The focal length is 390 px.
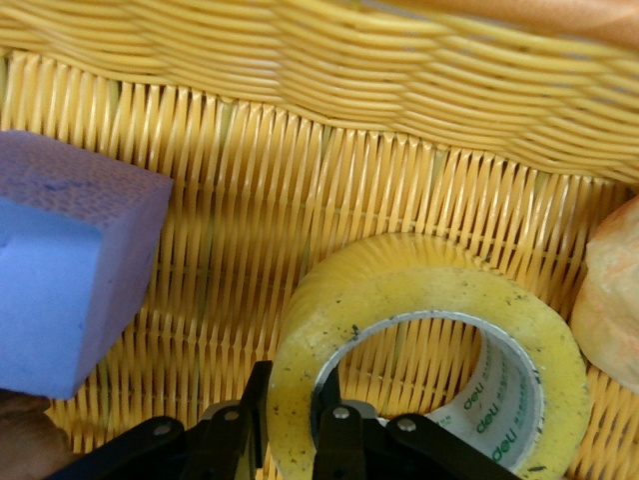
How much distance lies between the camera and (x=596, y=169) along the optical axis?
0.15 metres

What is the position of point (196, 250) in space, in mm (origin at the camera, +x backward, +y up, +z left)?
(-165, -4, 54)

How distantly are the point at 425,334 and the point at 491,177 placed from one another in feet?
0.24

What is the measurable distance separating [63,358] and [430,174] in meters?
0.14

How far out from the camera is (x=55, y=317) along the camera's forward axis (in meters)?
0.11

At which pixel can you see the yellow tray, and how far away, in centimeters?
(300, 179), 15.7 centimeters

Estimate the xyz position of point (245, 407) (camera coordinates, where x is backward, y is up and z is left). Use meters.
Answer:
(-0.123, -0.053, 0.024)

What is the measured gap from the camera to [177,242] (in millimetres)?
166

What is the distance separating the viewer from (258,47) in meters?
0.11

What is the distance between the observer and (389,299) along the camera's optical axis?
120 millimetres

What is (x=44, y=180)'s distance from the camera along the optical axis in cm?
11.2

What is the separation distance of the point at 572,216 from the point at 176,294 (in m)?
0.17

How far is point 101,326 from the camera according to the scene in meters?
0.13

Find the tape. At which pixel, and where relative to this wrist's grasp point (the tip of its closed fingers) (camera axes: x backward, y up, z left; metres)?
(428, 301), offset (0.044, 0.041, -0.044)

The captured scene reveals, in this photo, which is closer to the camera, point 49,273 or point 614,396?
point 49,273

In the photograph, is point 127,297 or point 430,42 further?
point 127,297

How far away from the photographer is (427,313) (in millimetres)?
121

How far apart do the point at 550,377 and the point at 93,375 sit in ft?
0.62

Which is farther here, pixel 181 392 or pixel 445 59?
pixel 181 392
